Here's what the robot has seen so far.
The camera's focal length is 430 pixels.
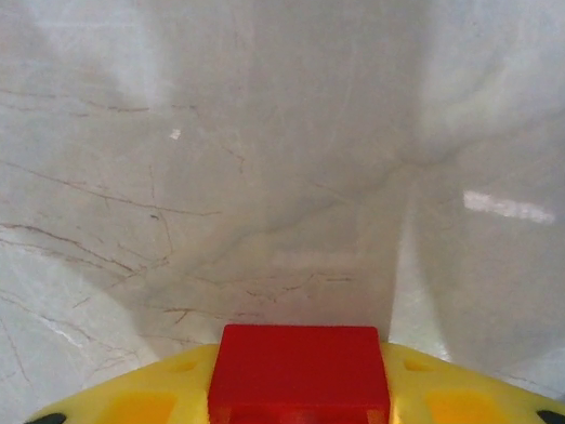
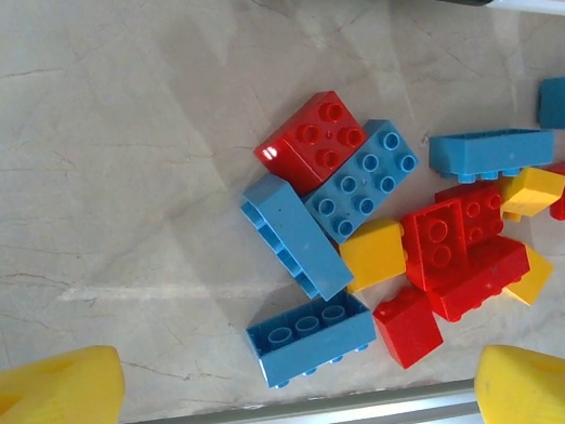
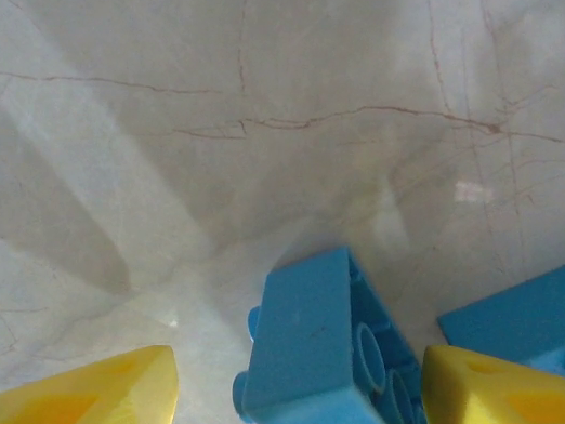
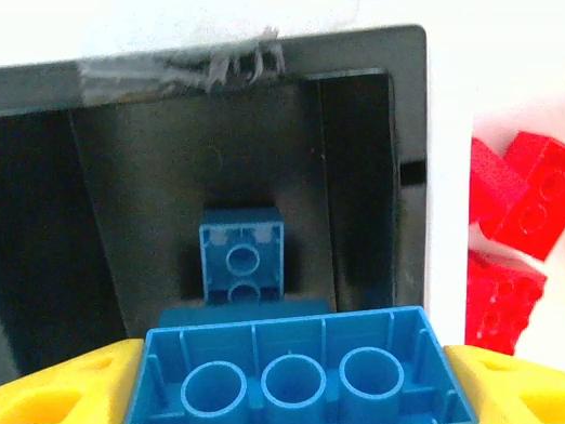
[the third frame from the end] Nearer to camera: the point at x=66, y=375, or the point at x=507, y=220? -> point at x=66, y=375
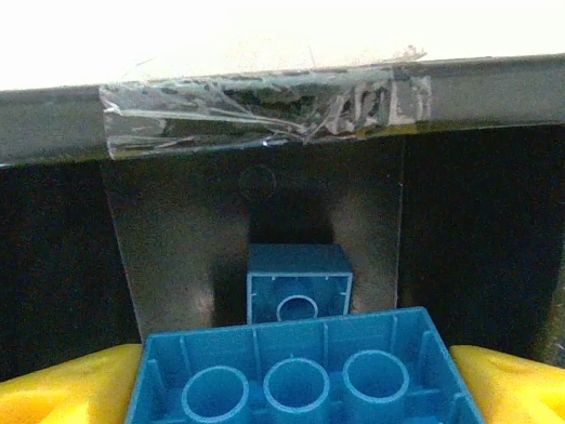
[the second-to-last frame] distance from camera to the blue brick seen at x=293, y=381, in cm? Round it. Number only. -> 9
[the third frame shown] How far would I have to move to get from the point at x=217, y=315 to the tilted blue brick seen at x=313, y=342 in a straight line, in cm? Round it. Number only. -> 3
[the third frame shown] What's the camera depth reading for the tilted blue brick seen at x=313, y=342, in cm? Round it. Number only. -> 7
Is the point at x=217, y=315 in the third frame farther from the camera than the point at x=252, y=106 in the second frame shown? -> nope
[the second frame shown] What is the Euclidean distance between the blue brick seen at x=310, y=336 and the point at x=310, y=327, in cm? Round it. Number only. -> 2
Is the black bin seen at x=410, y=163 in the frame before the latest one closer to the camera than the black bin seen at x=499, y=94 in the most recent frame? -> nope
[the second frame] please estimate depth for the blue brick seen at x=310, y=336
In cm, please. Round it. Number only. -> 22
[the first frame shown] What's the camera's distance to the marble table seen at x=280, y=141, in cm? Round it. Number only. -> 7
